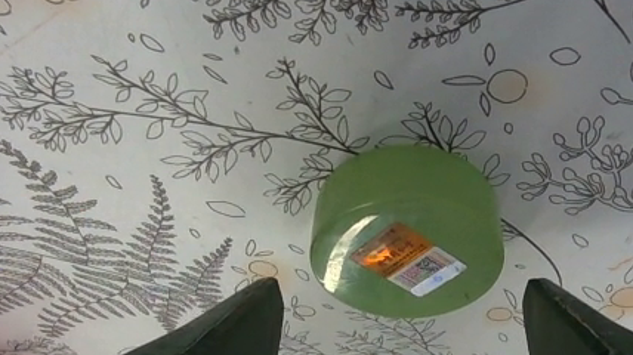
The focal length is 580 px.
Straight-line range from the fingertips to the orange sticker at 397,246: 0.5 inches.
